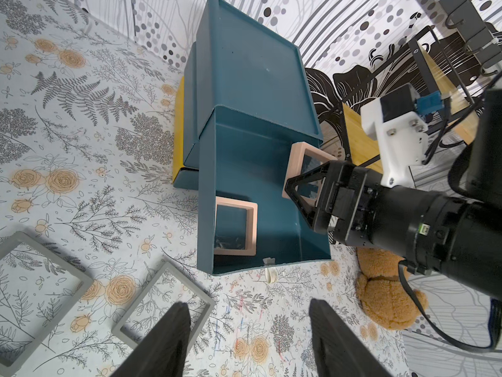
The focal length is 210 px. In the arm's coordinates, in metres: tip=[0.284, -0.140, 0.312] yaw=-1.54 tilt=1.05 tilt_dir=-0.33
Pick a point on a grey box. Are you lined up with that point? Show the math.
Grey box: pixel (168, 267)
Where the gripper would land, going straight down: (144, 306)
Offset right in the image ≈ 0.023 m
Offset up in the image ≈ 0.053 m
Image right, in the arm's axes = (cos(yaw), sin(yaw)) = (cos(-1.54), sin(-1.54)) = (0.031, -1.000)
Image up, in the arm's axes = (-sin(yaw), cos(yaw)) = (1.000, 0.031)
Move = offset right × image right + offset up × image up = 0.023 × (0.031, -1.000) + 0.053 × (1.000, 0.031) = (0.054, -0.021) m
Goal = tip + move = (0.284, -0.140) + (0.054, -0.021) = (0.338, -0.161) m
Distance to move = √(0.054² + (-0.021)²) = 0.058 m
Lined up (within 0.02 m)? 0.058 ≥ 0.02, so no
